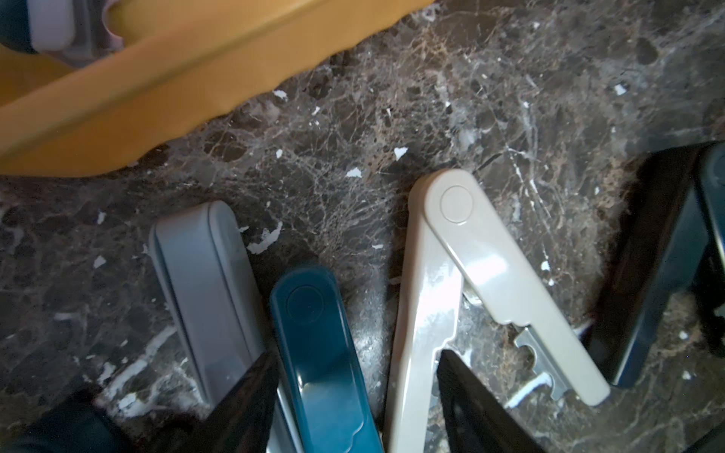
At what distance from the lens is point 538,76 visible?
0.153 meters

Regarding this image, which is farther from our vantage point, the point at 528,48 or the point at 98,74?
the point at 528,48

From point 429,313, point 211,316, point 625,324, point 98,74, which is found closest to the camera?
point 98,74

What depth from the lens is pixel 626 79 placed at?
0.529ft

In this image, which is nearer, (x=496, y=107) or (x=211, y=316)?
(x=211, y=316)

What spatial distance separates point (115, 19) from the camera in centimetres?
11.7

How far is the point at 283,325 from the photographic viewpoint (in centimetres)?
10.8

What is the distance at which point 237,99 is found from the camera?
0.113m

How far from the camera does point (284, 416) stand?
113 millimetres

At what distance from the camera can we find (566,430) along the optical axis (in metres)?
0.162

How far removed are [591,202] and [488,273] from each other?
99 mm

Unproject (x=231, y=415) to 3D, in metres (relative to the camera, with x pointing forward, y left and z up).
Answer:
(0.065, 0.032, -0.047)

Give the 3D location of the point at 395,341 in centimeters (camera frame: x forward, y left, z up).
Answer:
(13.7, -2.1, -6.2)

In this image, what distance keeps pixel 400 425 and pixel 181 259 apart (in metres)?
0.124

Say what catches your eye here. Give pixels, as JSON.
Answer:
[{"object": "box wall", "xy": [156, 90]}]

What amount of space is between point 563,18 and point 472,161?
101mm

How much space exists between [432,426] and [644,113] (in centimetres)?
22.7

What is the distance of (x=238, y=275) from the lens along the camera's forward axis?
11.0 centimetres
